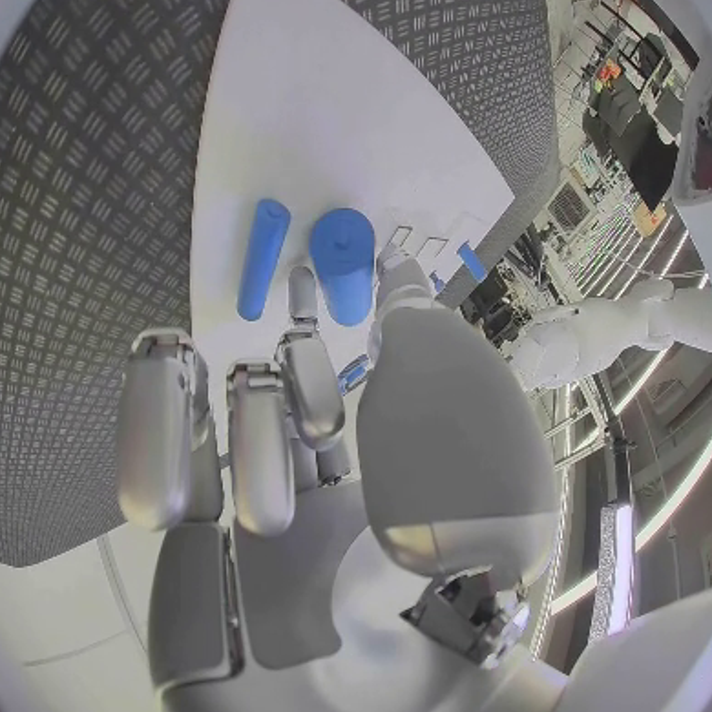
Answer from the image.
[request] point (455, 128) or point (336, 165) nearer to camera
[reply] point (336, 165)
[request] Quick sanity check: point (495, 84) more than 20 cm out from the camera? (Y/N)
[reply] N.
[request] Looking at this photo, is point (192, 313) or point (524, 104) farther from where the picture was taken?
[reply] point (524, 104)
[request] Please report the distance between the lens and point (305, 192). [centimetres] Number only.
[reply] 10.2
